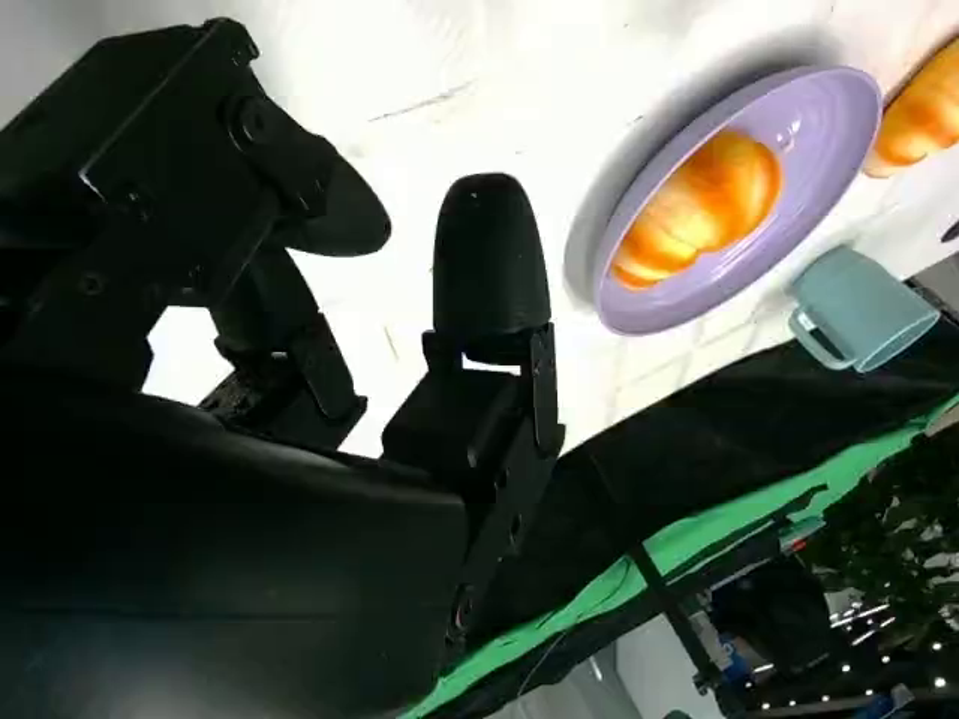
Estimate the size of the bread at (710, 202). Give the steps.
Actual span ≈ 10.5 cm
Endpoints: (624, 285), (769, 148)
Apparent span = √((769 - 624)² + (285 - 148)²) = 199 px
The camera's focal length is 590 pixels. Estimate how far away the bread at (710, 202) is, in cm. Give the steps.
Distance from the camera = focal length × actual span / apparent span = 590 × 10.5 / 199 = 31.1 cm
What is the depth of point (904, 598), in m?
3.228
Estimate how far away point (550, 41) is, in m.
0.230
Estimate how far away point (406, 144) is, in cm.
23.6
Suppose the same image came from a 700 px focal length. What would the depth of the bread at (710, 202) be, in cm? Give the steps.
Distance from the camera = focal length × actual span / apparent span = 700 × 10.5 / 199 = 36.9 cm
